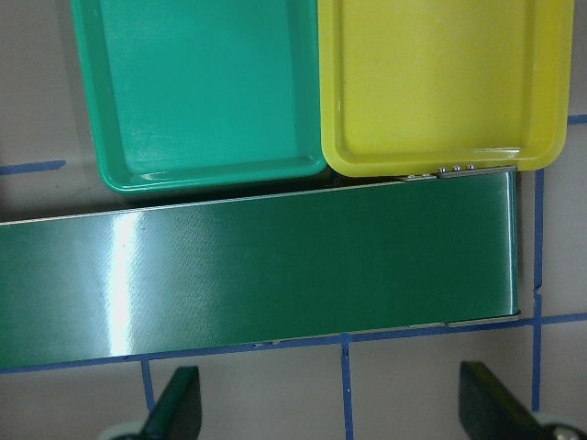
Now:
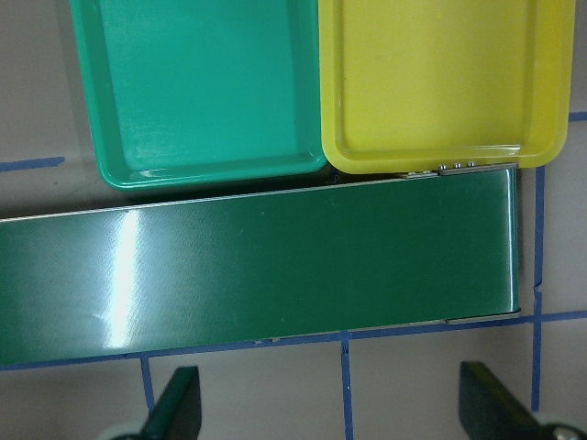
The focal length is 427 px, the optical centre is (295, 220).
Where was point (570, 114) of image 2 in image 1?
[570, 117]
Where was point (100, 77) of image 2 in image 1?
[101, 81]
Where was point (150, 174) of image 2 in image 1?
[151, 177]
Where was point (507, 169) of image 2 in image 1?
[507, 171]
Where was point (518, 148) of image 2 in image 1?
[517, 150]
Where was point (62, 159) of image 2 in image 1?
[63, 163]
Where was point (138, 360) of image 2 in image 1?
[138, 363]
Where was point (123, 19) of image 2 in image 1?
[124, 23]
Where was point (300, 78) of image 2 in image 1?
[300, 81]
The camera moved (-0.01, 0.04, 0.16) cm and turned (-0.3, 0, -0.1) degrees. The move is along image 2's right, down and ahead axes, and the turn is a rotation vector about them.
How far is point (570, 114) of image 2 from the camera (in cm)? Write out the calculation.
In image 1: (570, 117)
Lens distortion: small
With the camera's turn undone = (570, 117) rotated by (0.3, 0, 0.1) degrees = (571, 115)
Disparity in x = 571 - 570 = 1 px, too small to triangulate
Estimated depth ≈ 47.9 cm
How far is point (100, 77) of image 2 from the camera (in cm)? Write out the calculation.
In image 1: (101, 81)
Lens distortion: small
With the camera's turn undone = (101, 81) rotated by (0.3, 0, 0.1) degrees = (101, 78)
Disparity in x = 101 - 100 = 1 px, too small to triangulate
Estimated depth ≈ 44.9 cm
